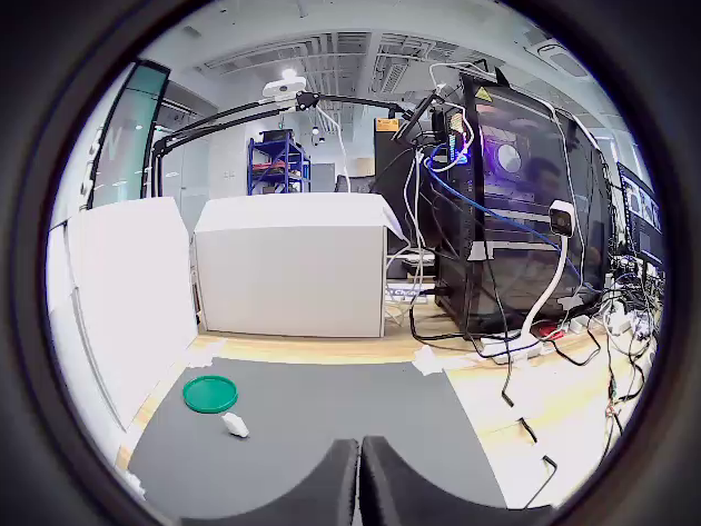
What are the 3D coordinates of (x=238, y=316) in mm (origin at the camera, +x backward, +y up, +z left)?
(-534, -95, 203)

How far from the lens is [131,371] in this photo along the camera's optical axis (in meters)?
0.268

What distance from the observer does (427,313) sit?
0.646 meters

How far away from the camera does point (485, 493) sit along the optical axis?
0.534 feet

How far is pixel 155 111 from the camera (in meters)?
2.125

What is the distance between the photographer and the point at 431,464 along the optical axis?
229 mm

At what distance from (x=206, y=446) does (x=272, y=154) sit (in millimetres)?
4482

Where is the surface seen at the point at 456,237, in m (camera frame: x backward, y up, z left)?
(-0.539, 0.047, -0.189)

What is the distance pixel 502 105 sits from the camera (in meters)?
0.407

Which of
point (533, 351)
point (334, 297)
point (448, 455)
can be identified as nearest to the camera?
point (448, 455)

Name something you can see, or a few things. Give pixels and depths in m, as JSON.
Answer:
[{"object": "green lid", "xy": [209, 394], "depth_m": 0.338}, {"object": "white terminal", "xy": [234, 426], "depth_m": 0.262}]

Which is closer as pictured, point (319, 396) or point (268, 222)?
point (319, 396)

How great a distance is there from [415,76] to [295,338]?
178.28 inches

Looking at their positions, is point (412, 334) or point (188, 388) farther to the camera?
point (412, 334)

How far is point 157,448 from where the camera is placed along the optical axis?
0.194m

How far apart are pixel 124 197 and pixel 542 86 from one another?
5.260 m

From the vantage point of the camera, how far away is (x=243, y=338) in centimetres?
52.6

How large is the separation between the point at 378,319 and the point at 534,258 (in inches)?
12.23
